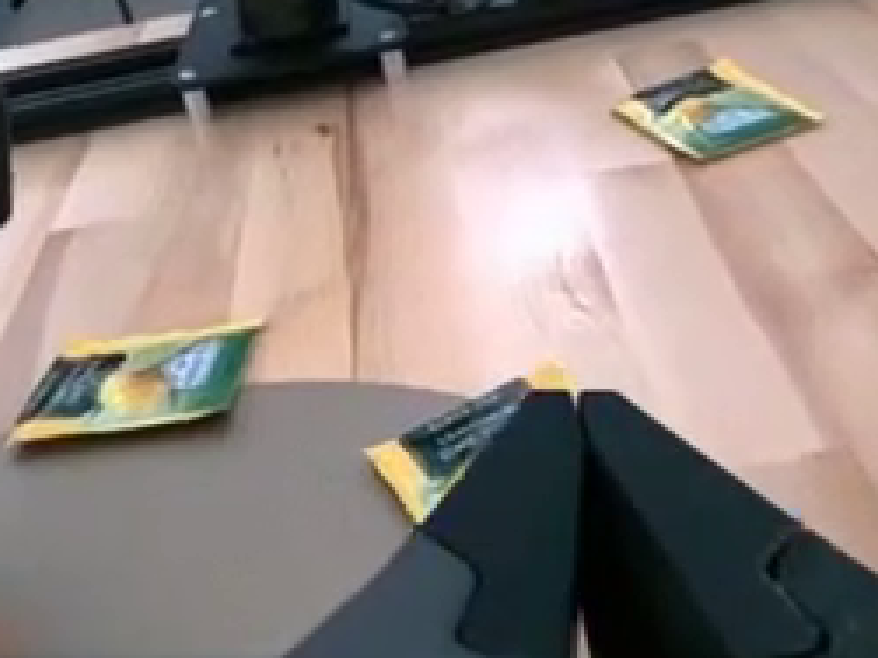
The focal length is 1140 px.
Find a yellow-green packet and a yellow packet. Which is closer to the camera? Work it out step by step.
Yellow-green packet: pixel (159, 379), depth ≈ 38.3 cm
Yellow packet: pixel (421, 456), depth ≈ 32.9 cm
Depths: 32.9 < 38.3
Closer to the camera: yellow packet
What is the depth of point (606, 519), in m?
0.084
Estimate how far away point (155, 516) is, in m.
0.331
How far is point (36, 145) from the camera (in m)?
0.608
